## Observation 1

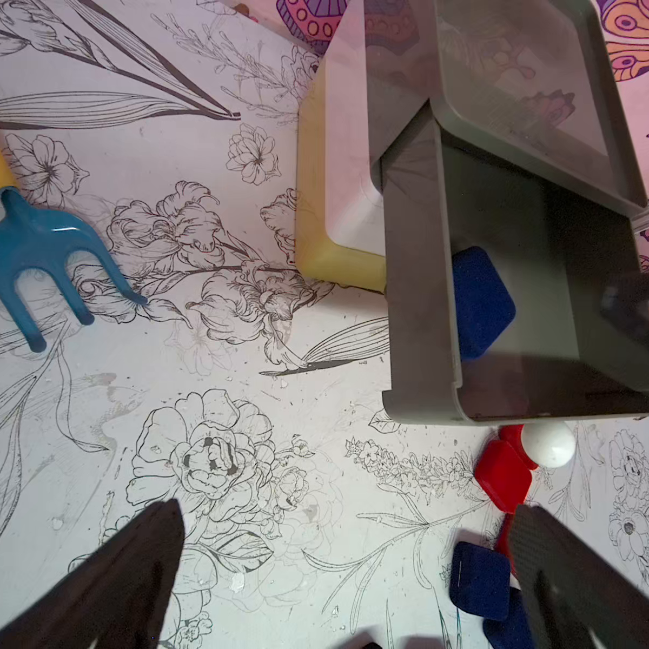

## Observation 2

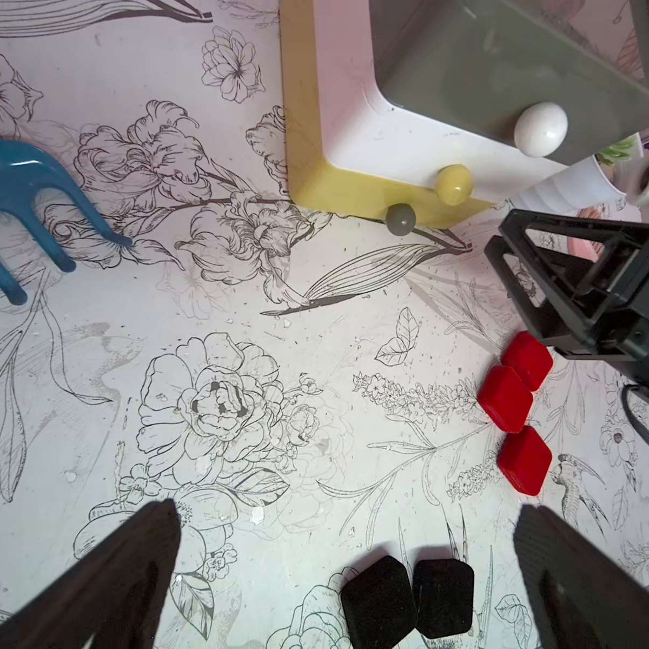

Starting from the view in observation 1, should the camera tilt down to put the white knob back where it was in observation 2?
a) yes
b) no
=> a
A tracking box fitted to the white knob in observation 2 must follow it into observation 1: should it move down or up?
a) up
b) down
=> b
